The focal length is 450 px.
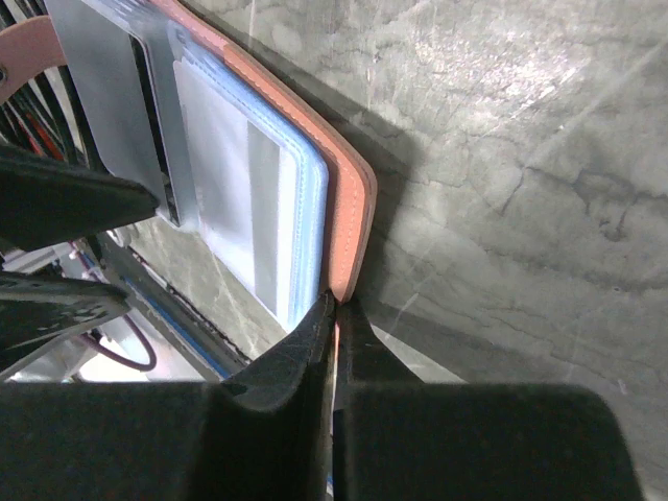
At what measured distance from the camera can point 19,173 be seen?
6.62 inches

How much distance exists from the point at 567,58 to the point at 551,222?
1.16 inches

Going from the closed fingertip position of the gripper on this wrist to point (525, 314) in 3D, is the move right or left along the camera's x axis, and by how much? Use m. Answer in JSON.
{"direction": "right", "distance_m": 0.041}

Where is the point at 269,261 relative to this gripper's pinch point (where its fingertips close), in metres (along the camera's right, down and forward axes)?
(-0.023, -0.014, 0.005)

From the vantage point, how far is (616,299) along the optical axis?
3.19 inches

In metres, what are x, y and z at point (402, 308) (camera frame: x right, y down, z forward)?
(0.020, 0.017, 0.133)

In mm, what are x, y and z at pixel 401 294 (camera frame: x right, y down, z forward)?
(19, 13, 130)

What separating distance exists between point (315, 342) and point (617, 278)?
61 millimetres

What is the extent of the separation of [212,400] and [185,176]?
0.148m

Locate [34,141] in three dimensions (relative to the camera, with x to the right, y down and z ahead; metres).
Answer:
(-0.207, -0.076, 0.321)

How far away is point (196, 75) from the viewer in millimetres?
126

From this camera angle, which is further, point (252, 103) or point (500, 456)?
point (252, 103)

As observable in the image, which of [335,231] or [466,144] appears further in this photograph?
[335,231]

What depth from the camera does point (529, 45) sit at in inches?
2.70

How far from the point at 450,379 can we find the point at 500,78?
0.299 ft

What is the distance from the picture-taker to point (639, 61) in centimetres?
5.9

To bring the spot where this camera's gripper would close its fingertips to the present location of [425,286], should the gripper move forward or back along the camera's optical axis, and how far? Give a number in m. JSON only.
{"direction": "back", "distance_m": 0.030}

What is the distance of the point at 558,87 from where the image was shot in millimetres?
69

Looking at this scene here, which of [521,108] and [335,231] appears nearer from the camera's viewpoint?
[521,108]

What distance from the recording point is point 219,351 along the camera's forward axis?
329 millimetres

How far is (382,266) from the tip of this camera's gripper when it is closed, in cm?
2.7

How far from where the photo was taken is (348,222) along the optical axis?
11.5 cm

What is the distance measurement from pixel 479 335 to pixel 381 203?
42mm

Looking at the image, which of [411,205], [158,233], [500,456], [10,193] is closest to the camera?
[500,456]

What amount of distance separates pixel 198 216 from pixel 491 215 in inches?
5.03

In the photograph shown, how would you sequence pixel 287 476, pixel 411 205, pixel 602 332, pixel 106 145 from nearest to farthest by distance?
pixel 287 476, pixel 602 332, pixel 411 205, pixel 106 145

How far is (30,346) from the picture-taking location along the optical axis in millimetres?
163
